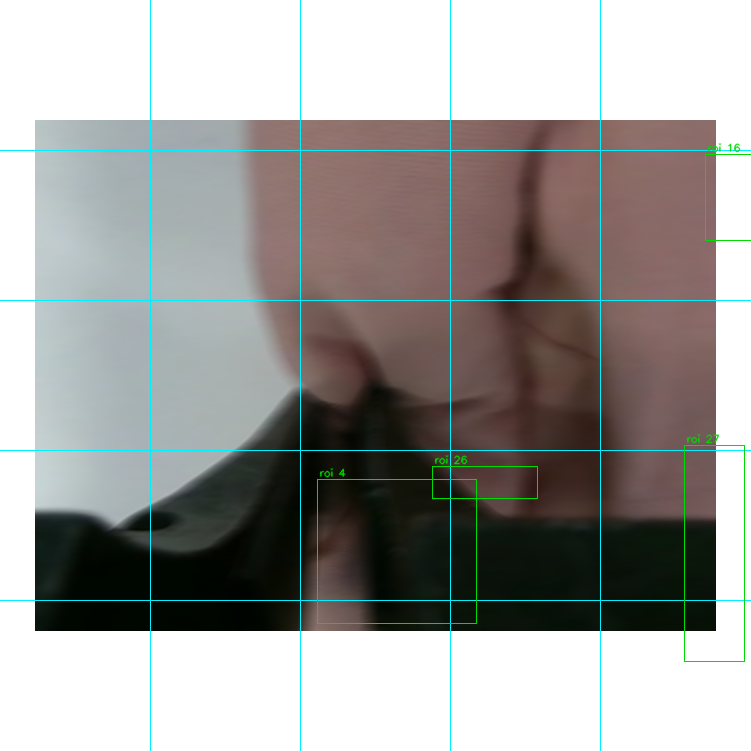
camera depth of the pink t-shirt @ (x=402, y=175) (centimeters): 11
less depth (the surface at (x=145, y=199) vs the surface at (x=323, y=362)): surface at (x=323, y=362)
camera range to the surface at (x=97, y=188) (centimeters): 20
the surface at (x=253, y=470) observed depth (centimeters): 9
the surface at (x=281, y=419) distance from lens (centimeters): 12
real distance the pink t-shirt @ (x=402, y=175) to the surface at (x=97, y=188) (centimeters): 13
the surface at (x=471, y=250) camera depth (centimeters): 12
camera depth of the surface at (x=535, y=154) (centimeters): 12
